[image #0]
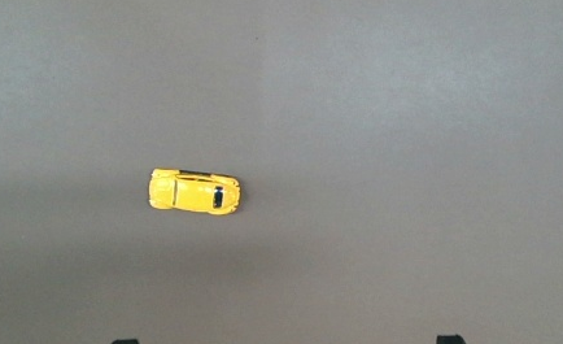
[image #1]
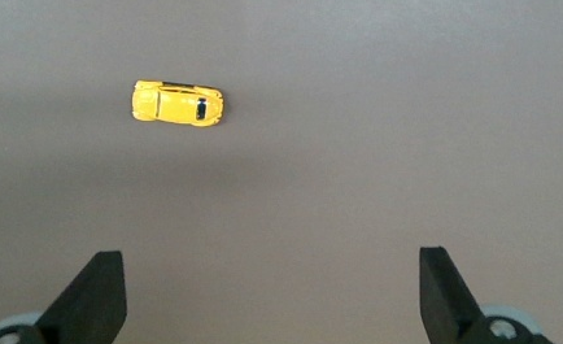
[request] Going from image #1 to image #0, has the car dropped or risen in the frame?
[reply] dropped
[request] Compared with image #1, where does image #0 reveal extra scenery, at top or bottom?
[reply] top
